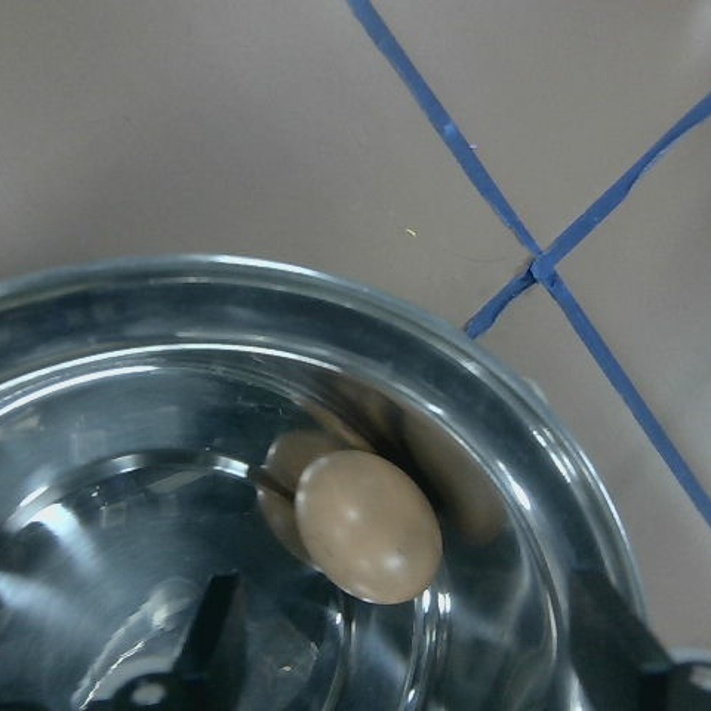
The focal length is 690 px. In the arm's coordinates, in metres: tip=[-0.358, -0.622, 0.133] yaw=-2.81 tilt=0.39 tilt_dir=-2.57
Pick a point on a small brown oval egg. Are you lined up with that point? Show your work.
Small brown oval egg: pixel (369, 529)
Where the gripper would land: (315, 534)
Offset right in the image ≈ 0.016 m
Offset up in the image ≈ 0.002 m
Image right, in the arm's axes = (cos(yaw), sin(yaw)) = (cos(-2.81), sin(-2.81)) = (-0.946, -0.326)
Image up, in the arm's axes = (-sin(yaw), cos(yaw)) = (0.326, -0.946)
Move = offset right × image right + offset up × image up = 0.016 × (-0.946, -0.326) + 0.002 × (0.326, -0.946) = (-0.014, -0.007) m
Target = tip + move = (-0.358, -0.622) + (-0.014, -0.007) = (-0.372, -0.629) m
Distance to move = √((-0.014)² + (-0.007)²) = 0.016 m
Lined up (within 0.02 m)? 0.016 < 0.02, so yes
